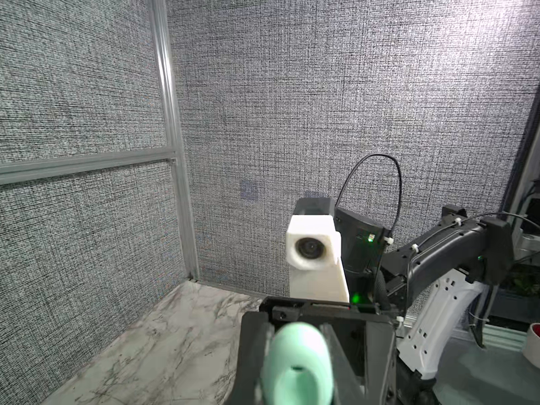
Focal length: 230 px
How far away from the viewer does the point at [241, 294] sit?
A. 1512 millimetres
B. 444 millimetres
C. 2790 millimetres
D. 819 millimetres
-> D. 819 millimetres
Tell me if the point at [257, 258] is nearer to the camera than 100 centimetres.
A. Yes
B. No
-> A. Yes
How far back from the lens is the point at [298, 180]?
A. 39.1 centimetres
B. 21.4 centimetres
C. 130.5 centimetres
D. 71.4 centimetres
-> D. 71.4 centimetres
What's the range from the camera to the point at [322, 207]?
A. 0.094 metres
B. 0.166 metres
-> B. 0.166 metres
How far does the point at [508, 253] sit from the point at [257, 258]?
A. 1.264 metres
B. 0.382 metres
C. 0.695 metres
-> C. 0.695 metres
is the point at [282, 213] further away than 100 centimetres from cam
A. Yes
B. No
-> B. No
